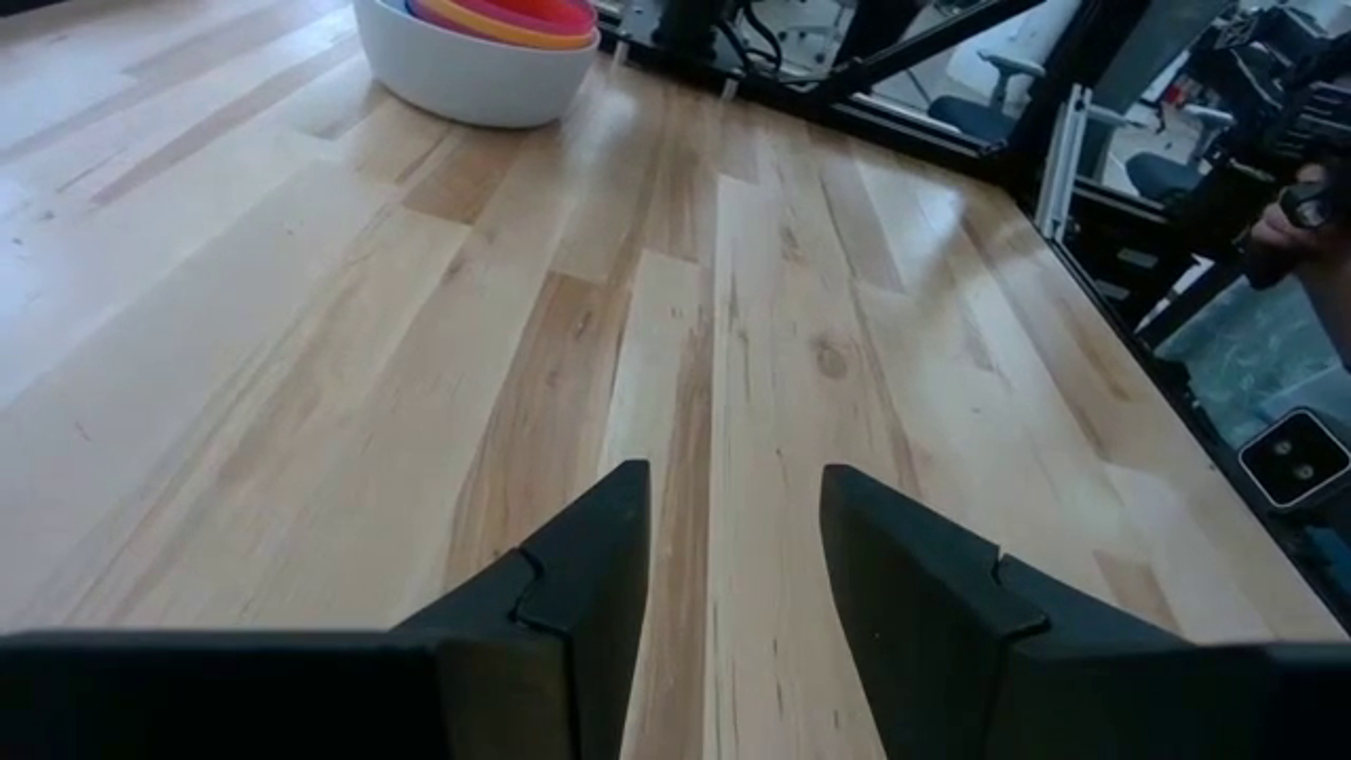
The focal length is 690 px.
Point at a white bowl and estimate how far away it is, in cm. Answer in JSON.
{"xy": [486, 83], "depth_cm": 41.8}
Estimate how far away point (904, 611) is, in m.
0.077
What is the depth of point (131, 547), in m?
0.187
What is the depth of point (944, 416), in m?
0.351
